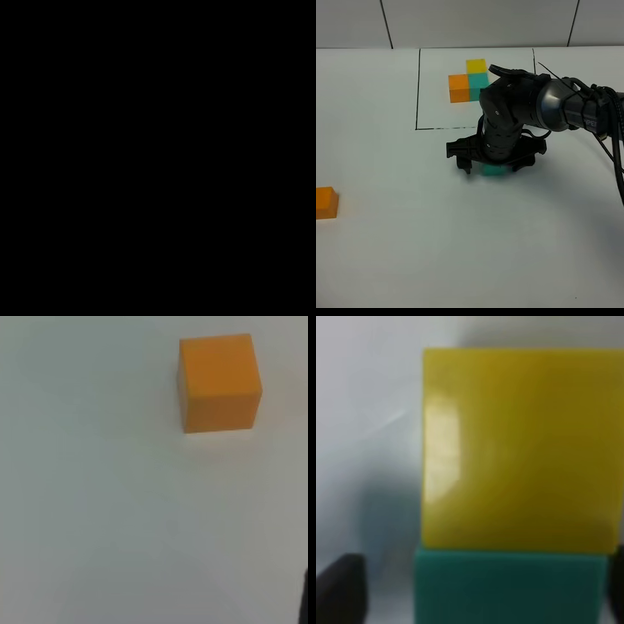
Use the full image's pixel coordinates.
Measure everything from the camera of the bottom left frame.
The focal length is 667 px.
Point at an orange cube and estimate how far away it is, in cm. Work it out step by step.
Position in the image: (221, 382)
Endpoints: (215, 335), (223, 431)
Apparent size = √((223 - 215)² + (431 - 335)²) = 96 px
Physical size ≈ 5.5 cm
Distance = focal length × physical size / apparent size = 667 × 5.5 / 96 = 38.2 cm
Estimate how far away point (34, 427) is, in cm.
40.7
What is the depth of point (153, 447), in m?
0.393
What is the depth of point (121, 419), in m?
0.405
